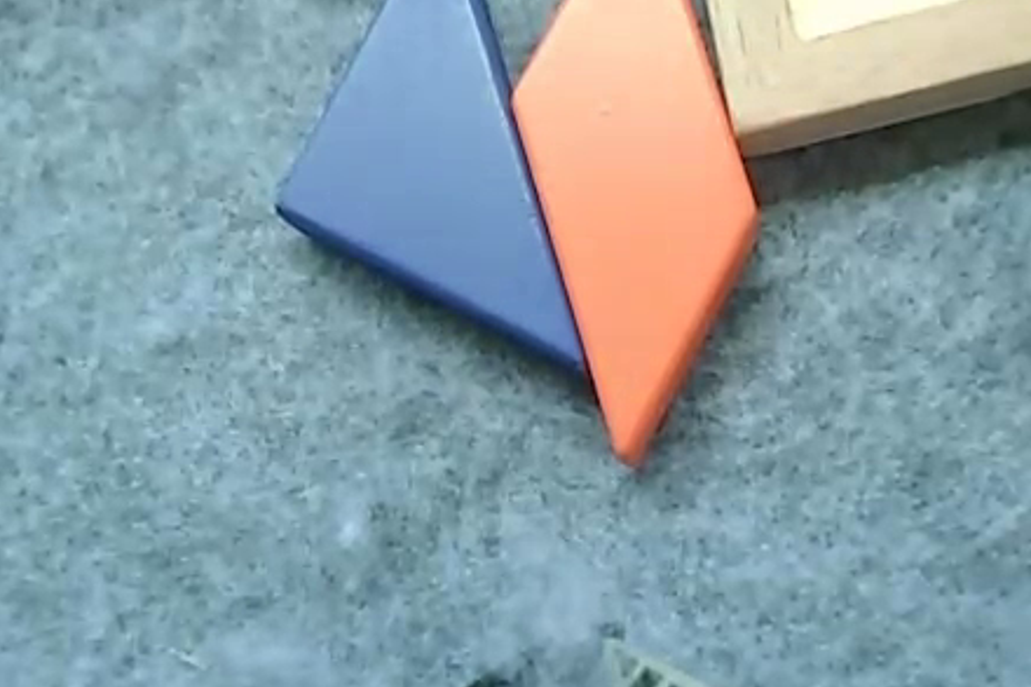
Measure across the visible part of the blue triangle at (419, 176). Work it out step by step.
Real size ≈ 3.3 cm
Edge pixels: (282, 215), (521, 149)
Size in pixels = sqrt((521 - 282)^2 + (215 - 149)^2) = 248 px
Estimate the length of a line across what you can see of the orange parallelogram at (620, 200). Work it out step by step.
Real size ≈ 2.5 cm
Edge pixels: (548, 222), (742, 165)
Size in pixels = sqrt((742 - 548)^2 + (222 - 165)^2) = 202 px
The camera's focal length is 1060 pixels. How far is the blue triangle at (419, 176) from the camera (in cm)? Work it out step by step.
Distance = focal length * real size / size in pixels = 1060 * 3.3 / 248 = 14.1 cm
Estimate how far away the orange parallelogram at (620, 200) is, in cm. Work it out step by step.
Distance = focal length * real size / size in pixels = 1060 * 2.5 / 202 = 13.1 cm
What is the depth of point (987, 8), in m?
0.13
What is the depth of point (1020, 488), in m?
0.13
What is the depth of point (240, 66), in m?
0.15
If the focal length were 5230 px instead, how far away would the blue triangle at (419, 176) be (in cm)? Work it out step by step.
Distance = focal length * real size / size in pixels = 5230 * 3.3 / 248 = 69.6 cm
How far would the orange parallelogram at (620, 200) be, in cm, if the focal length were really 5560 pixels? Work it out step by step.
Distance = focal length * real size / size in pixels = 5560 * 2.5 / 202 = 68.8 cm
